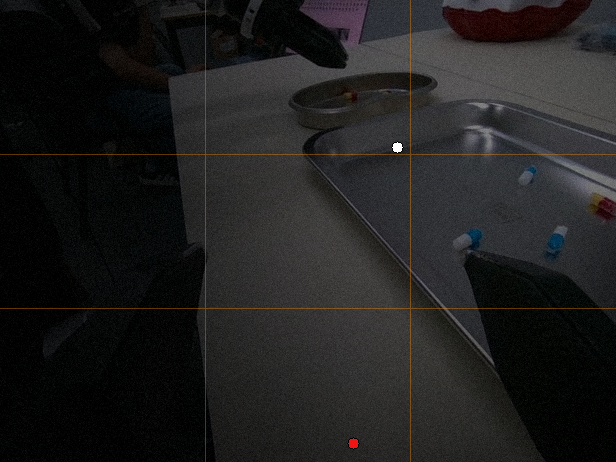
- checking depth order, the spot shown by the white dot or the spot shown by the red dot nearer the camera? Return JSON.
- {"result": "spot shown by the red dot"}
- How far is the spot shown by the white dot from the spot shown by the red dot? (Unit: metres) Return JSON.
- {"result_m": 0.275}
